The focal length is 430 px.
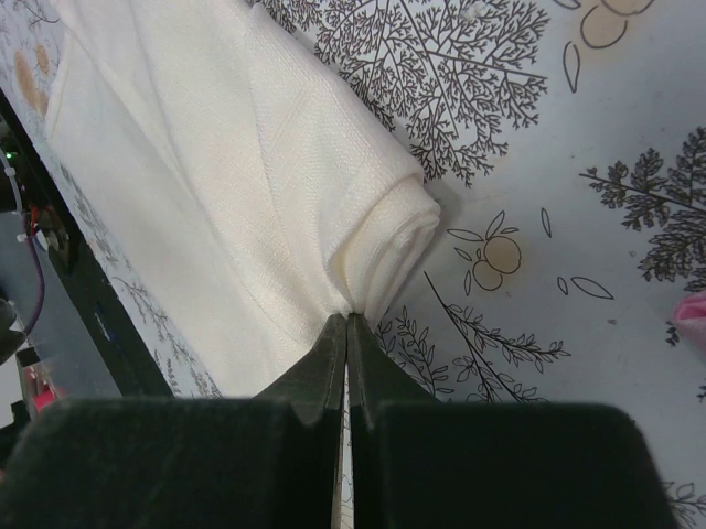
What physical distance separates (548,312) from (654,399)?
0.029 m

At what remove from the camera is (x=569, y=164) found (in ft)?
0.309

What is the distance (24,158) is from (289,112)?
0.373 m

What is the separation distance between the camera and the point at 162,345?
29.7 centimetres

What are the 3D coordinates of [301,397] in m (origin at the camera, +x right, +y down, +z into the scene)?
(-0.009, 0.023, 0.079)

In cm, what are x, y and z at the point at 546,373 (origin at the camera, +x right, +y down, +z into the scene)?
(5.0, 2.7, 11.2)

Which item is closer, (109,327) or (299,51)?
(299,51)

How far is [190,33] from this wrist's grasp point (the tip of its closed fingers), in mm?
119

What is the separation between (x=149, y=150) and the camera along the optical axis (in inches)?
8.53

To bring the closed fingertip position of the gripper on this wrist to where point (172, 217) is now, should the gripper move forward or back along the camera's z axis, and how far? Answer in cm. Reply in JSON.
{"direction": "forward", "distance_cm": 7.1}

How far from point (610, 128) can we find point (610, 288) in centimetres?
3.4

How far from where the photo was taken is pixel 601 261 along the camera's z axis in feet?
0.314

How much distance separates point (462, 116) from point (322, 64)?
44mm

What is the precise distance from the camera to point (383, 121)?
123 millimetres

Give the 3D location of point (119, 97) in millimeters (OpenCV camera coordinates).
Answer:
(-119, -88, 218)

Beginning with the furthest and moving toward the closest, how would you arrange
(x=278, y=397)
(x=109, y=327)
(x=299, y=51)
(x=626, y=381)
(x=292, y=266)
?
(x=109, y=327) → (x=292, y=266) → (x=299, y=51) → (x=626, y=381) → (x=278, y=397)

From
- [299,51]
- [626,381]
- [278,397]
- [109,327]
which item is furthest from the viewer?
[109,327]

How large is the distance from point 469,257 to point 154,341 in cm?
25.8

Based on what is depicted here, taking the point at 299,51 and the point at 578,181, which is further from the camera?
the point at 299,51

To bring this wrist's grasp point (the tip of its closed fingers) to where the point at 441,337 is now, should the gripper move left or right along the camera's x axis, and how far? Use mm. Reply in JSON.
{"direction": "right", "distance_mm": 28}

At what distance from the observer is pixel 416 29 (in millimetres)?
108

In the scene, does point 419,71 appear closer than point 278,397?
No

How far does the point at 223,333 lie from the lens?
0.210 meters

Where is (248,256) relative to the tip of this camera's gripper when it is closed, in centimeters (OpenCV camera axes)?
(-3.6, -2.4, 0.5)

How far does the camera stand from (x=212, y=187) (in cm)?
16.3

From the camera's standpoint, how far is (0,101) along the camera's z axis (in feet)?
1.269
